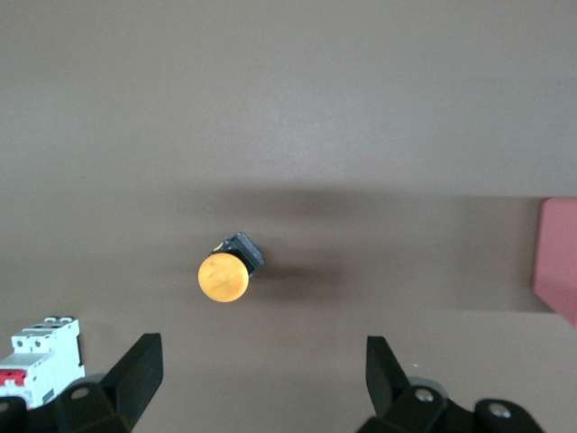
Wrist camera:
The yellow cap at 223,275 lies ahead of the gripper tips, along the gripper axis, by 4.1 inches.
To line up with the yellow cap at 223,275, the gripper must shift left.
